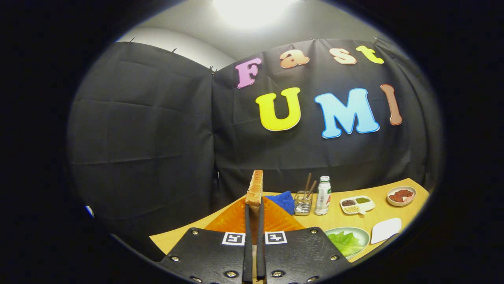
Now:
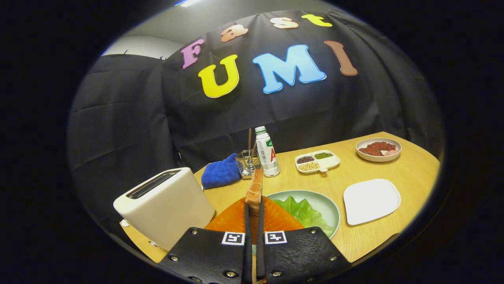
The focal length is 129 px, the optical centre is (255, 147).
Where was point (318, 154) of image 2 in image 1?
[358, 198]
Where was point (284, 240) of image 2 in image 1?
on the gripper
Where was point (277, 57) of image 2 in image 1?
[338, 100]
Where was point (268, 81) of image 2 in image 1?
[328, 125]
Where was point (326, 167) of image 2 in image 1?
[364, 210]
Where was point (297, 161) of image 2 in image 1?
[342, 204]
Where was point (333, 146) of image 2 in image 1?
[370, 192]
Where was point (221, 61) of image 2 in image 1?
[282, 92]
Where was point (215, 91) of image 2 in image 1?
[274, 124]
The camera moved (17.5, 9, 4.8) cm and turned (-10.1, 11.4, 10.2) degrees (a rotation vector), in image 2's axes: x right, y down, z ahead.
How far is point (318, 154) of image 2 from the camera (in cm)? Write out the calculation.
In image 1: (358, 198)
Lens distortion: too large to triangulate
Estimated depth ≈ 51.1 cm
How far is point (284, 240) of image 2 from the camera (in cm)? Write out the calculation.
In image 1: it moves with the camera, so can't triangulate
Estimated depth ≈ 5.6 cm
